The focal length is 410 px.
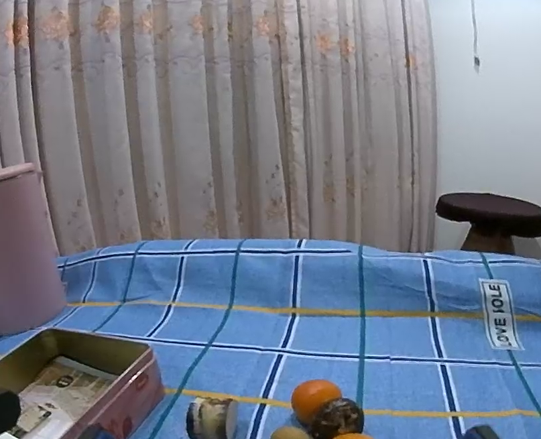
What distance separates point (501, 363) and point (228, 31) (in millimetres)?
1431

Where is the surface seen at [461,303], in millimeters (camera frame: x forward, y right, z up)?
(409, 210, -85)

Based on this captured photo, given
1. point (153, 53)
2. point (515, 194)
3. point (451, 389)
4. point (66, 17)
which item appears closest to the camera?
point (451, 389)

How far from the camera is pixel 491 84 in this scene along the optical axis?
2249mm

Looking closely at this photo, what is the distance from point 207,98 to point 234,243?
0.985 metres

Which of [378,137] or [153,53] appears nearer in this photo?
[153,53]

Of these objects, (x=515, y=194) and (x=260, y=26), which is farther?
(x=515, y=194)

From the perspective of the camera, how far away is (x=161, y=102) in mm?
1346

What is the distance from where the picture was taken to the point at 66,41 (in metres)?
1.024

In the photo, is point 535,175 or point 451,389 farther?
point 535,175

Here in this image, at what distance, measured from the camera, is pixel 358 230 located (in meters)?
2.113

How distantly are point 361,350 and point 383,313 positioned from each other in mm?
71

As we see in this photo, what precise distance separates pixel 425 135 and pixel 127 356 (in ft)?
8.035

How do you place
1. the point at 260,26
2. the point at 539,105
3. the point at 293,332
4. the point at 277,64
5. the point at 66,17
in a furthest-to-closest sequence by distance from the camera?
1. the point at 539,105
2. the point at 277,64
3. the point at 260,26
4. the point at 66,17
5. the point at 293,332

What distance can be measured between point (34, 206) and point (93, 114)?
75.7 cm

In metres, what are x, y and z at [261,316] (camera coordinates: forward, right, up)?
(0.459, -0.010, -0.110)

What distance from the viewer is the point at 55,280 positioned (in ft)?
1.734

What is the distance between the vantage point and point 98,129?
1.158 m

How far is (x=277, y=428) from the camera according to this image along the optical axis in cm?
25.1

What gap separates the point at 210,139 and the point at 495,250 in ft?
5.046

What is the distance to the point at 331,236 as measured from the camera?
1970mm

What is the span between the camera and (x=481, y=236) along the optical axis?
197.3 cm

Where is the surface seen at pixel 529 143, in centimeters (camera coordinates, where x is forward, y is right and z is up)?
(217.3, 157.7, 56.5)
